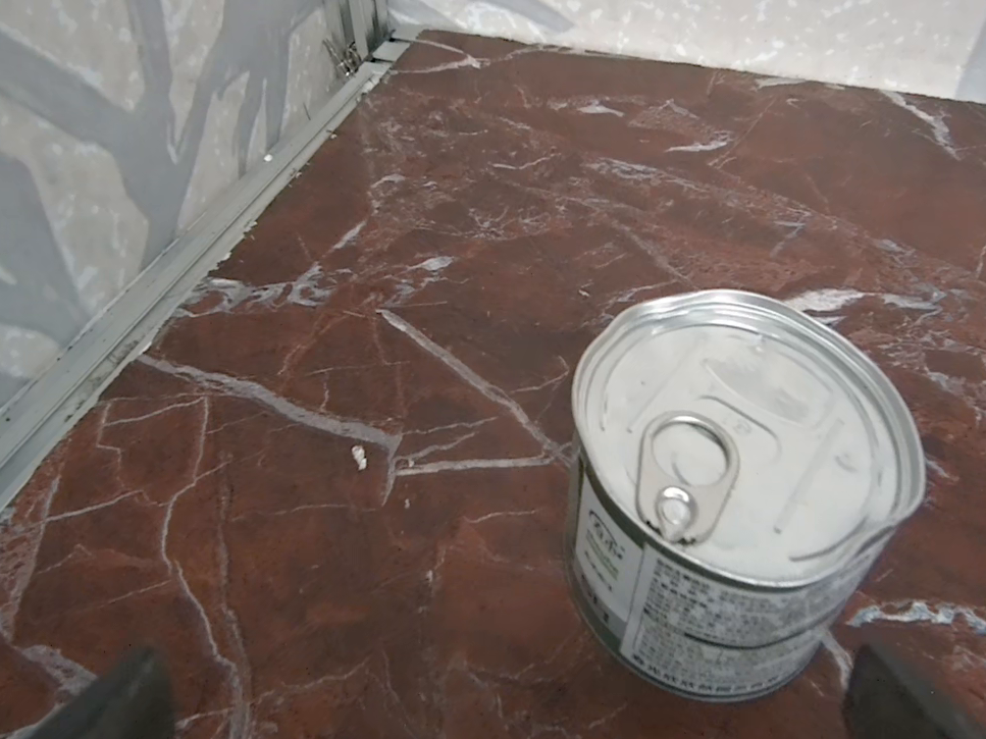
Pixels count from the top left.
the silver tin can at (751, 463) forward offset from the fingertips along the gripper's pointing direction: 58 millimetres
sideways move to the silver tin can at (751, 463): right by 55 millimetres
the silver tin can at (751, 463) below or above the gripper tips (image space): above
